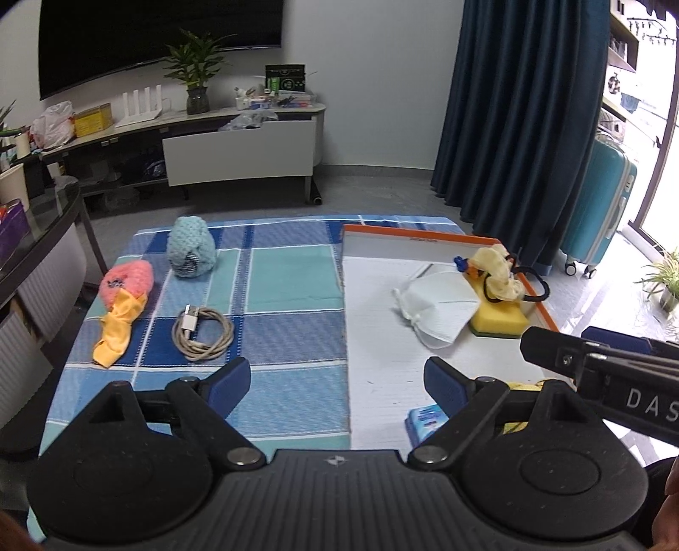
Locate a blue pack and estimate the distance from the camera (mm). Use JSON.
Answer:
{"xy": [426, 417], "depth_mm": 236}

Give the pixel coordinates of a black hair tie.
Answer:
(539, 288)

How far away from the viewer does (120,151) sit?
1102 mm

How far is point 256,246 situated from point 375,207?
112.1 centimetres

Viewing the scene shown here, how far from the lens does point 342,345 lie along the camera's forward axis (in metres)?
0.327

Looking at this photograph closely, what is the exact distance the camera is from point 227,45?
1.090m

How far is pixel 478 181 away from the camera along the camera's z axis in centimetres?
131.5

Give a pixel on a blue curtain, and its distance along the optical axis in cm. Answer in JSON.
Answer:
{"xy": [517, 106], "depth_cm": 95.5}

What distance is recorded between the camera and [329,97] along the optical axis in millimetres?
1452

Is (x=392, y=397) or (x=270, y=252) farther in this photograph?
(x=270, y=252)

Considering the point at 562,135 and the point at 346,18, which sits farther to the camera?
the point at 346,18

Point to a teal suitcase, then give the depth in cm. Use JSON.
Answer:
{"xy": [599, 211], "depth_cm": 99.8}

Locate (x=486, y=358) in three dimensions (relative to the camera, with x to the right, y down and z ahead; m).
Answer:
(0.160, 0.074, 0.317)

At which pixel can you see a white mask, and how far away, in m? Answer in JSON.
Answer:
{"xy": [439, 311], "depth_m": 0.312}

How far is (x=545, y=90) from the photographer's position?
808mm

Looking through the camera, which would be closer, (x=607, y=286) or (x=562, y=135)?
(x=562, y=135)

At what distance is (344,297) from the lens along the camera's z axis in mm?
380

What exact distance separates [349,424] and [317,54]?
165.9 centimetres

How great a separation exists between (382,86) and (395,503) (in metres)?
1.808

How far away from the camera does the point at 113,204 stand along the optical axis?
4.258ft

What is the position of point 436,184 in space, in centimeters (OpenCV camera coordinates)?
(54.5, -60.6, 167.3)

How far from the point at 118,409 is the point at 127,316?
0.283m

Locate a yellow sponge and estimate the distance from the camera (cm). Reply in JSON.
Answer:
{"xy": [501, 318], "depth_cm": 32.8}
